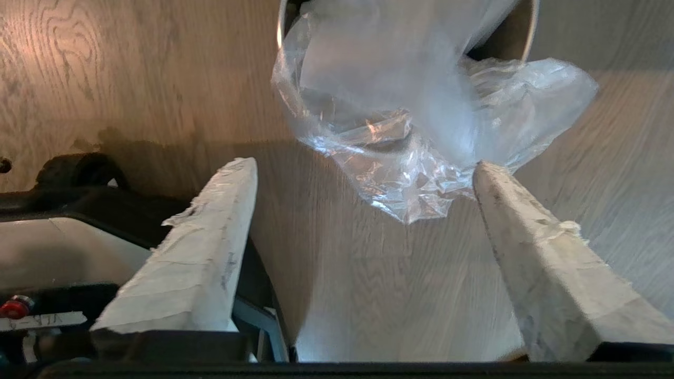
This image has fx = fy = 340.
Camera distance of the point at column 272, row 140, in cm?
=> 61.3 cm.
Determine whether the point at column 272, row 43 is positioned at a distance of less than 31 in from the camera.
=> yes
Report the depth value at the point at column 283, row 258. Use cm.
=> Depth: 72.9 cm.
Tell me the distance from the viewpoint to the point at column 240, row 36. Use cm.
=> Estimated at 53.4 cm.
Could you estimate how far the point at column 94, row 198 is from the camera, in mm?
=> I'd say 408 mm.
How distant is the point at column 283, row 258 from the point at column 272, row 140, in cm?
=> Somewhere around 26.3 cm.
